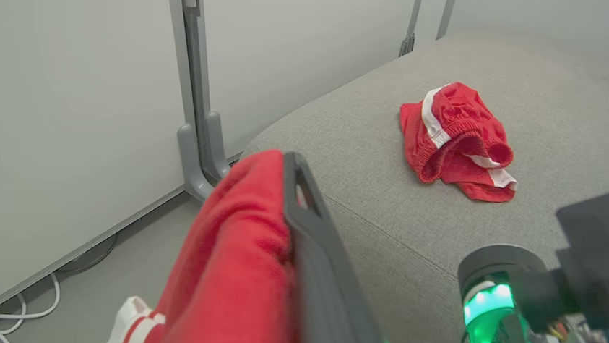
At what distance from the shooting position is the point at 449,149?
44.3cm

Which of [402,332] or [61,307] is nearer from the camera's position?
[402,332]

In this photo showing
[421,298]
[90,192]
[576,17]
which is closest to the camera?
[421,298]

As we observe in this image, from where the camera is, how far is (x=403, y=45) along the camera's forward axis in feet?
4.857

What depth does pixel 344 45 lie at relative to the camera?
1.127 meters

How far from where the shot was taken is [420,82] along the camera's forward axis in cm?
70.7

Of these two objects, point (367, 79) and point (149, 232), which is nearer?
point (367, 79)

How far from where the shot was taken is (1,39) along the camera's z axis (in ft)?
1.431

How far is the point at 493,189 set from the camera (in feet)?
1.475

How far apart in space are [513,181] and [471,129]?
86 millimetres

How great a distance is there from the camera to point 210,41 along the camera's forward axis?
71.4cm

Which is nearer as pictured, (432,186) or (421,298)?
(421,298)

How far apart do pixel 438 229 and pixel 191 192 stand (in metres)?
0.610

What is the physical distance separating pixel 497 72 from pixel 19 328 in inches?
42.13

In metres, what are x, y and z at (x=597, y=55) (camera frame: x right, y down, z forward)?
(0.836, -0.329, 0.979)

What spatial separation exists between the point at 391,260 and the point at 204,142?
1.858 ft

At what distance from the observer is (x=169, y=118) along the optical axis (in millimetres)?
724

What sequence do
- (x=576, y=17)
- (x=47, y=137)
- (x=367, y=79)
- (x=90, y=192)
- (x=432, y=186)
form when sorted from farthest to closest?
(x=576, y=17), (x=367, y=79), (x=90, y=192), (x=47, y=137), (x=432, y=186)

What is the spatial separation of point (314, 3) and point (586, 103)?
652mm

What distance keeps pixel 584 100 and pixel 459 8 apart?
0.733m

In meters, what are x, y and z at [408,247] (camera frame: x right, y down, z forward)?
(0.121, 0.087, 0.421)

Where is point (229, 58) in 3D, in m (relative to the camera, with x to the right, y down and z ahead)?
(-0.169, -0.256, 0.775)

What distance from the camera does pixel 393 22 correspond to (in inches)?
51.78
